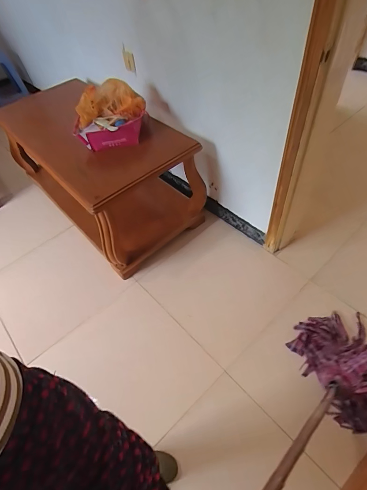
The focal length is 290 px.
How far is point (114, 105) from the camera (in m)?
1.272
